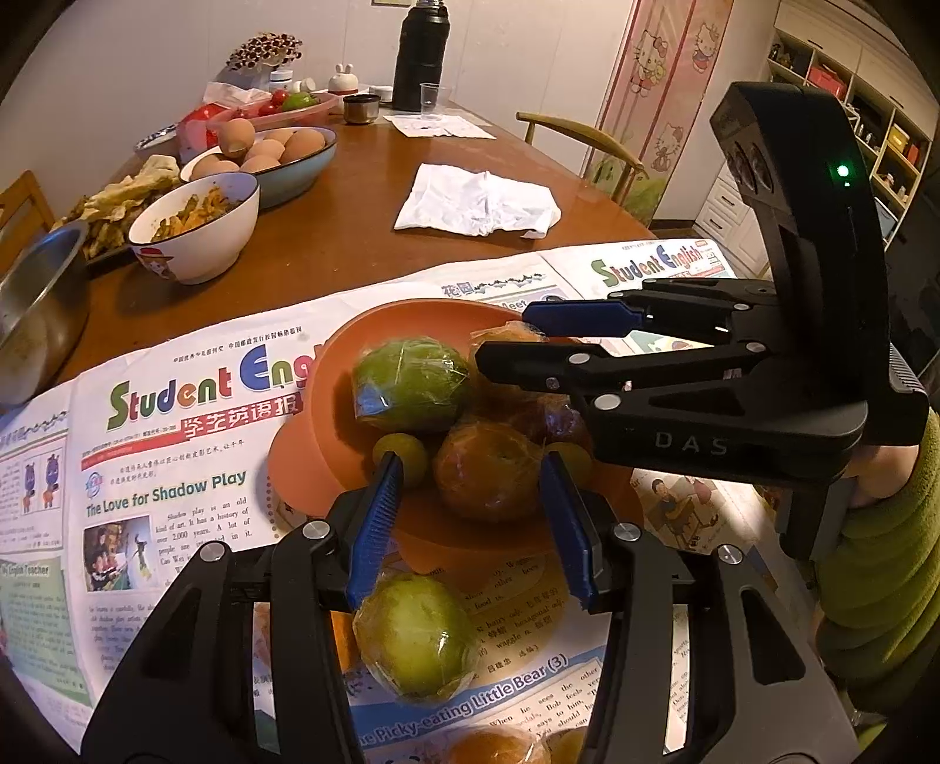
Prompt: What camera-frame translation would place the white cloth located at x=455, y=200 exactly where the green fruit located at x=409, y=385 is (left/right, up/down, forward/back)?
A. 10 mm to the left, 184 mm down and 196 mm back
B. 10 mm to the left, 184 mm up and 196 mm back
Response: A

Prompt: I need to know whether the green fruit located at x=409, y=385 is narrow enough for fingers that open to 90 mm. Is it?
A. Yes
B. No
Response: A

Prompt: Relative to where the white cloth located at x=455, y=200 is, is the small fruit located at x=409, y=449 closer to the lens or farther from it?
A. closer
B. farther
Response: A

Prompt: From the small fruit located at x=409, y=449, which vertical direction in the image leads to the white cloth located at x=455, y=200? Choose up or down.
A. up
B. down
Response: A

